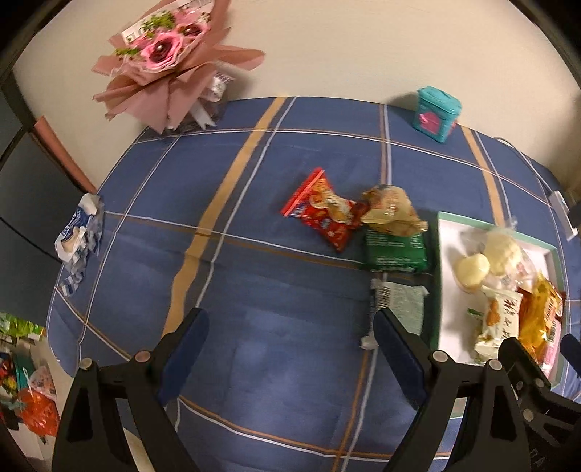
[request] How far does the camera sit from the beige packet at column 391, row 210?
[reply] 0.192 m
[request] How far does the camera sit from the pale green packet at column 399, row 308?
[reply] 0.187 m
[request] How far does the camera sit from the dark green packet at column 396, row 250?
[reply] 0.213 m
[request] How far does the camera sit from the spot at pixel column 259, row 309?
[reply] 0.229 m
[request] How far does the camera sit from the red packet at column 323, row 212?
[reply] 0.239 m
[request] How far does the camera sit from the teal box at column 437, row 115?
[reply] 0.270 m
